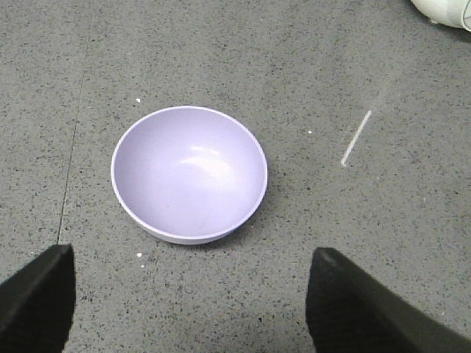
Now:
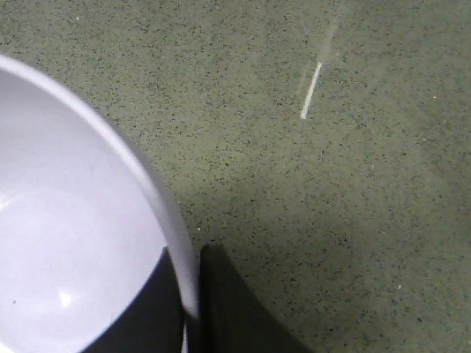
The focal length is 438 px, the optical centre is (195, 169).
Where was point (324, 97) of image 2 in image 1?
[382, 130]
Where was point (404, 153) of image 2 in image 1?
[456, 192]
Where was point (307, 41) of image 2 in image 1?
[370, 80]
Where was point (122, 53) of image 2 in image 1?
[199, 64]
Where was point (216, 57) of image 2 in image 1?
[284, 80]
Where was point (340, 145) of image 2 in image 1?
[395, 174]
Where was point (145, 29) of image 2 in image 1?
[223, 47]
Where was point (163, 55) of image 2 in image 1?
[236, 71]
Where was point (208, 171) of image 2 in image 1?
hidden
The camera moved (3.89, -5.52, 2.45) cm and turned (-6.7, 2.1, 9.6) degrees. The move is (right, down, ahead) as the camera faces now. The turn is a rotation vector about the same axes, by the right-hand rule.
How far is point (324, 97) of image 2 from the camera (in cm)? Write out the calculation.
Match in image 1: (382, 130)
Lens distortion: small
With the camera's turn undone = (382, 130) rotated by (6.7, -2.1, -9.6) degrees = (354, 49)
Parallax in y = 49 - 97 = -48 px
Pixels from centre = 49 - 169 = -120 px
Depth = (focal length * move down - pixels from centre * move ahead) / parallax = (438 * (-5.52) - (-120) * 2.45) / (-48) = (-2417.76 - (-294)) / (-48) = -2123.76 / (-48) = 44.2 cm
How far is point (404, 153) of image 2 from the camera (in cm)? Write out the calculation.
Match in image 1: (456, 192)
Lens distortion: small
With the camera's turn undone = (456, 192) rotated by (6.7, -2.1, -9.6) degrees = (432, 99)
Parallax in y = 99 - 153 = -54 px
Pixels from centre = 99 - 169 = -70 px
Depth = (focal length * move down - pixels from centre * move ahead) / parallax = (438 * (-5.52) - (-70) * 2.45) / (-54) = (-2417.76 - (-171.5)) / (-54) = -2246.26 / (-54) = 41.6 cm
